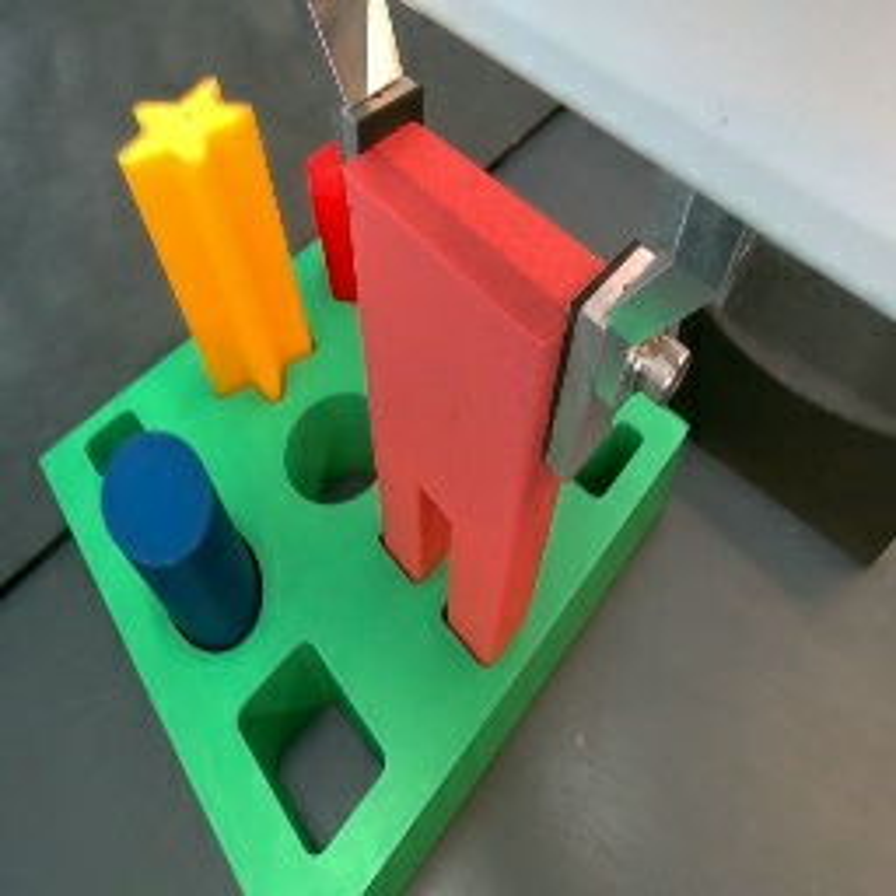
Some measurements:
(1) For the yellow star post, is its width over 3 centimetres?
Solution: yes
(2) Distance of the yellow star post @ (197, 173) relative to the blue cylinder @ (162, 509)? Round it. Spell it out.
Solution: ten centimetres
